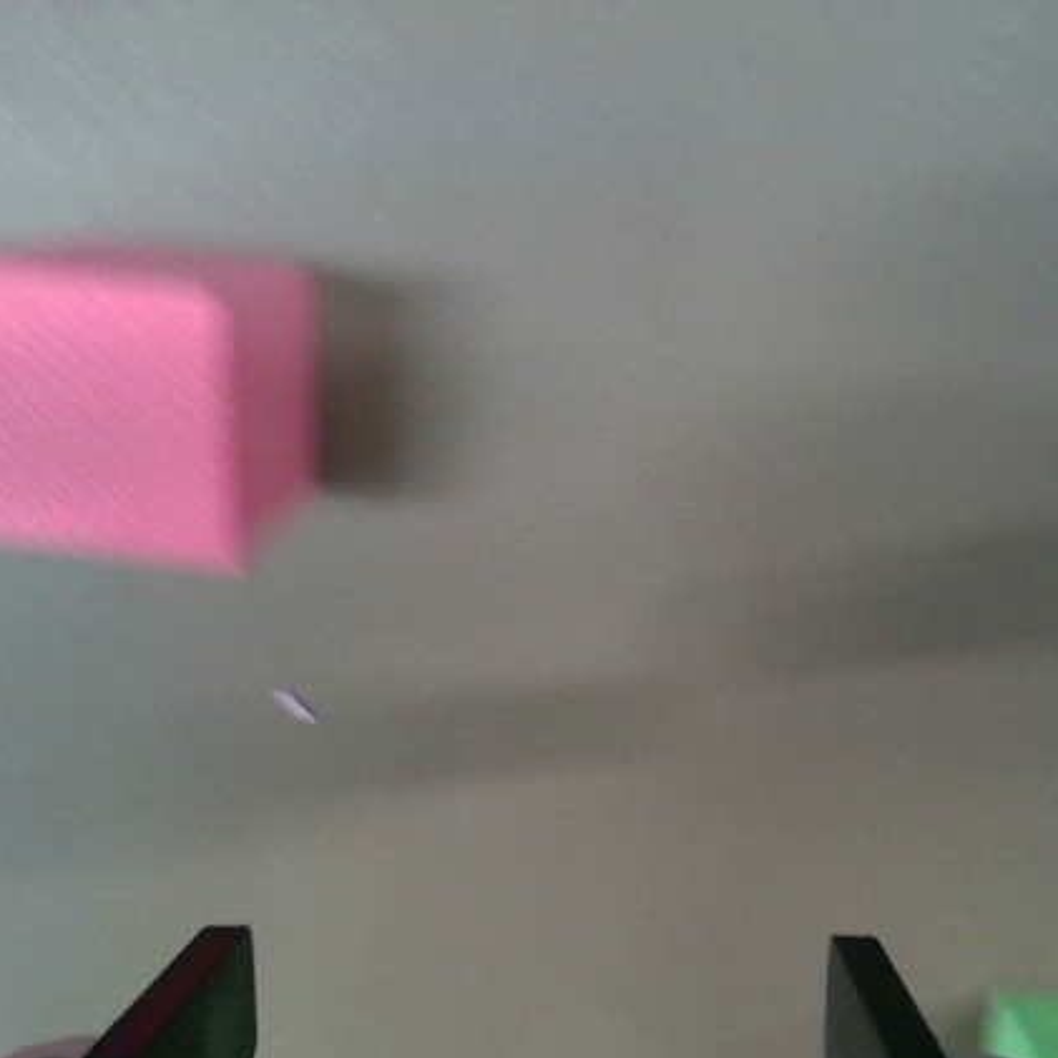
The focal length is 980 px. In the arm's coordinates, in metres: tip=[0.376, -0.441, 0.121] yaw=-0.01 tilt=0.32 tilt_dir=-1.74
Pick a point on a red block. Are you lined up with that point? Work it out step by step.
Red block: at (119, 400)
Spot straight below the gripper: (589, 652)
Gap right in the picture ~ -0.091 m
Gap up in the picture ~ 0.086 m
Picture right, in the arm's axes = (cos(yaw), sin(yaw)) = (cos(-0.01), sin(-0.01)) = (1.000, -0.010)
Picture up, in the arm's axes = (-sin(yaw), cos(yaw)) = (0.010, 1.000)
Move = gap right * picture right + gap up * picture up = -0.091 * (1.000, -0.010) + 0.086 * (0.010, 1.000) = (-0.090, 0.087) m
Goal = tip + move = (0.376, -0.441) + (-0.090, 0.087) = (0.286, -0.354) m
Length of the move = sqrt((-0.090)**2 + 0.087**2) = 0.125 m
Lined up (within 0.02 m)? 0.125 >= 0.02, so no
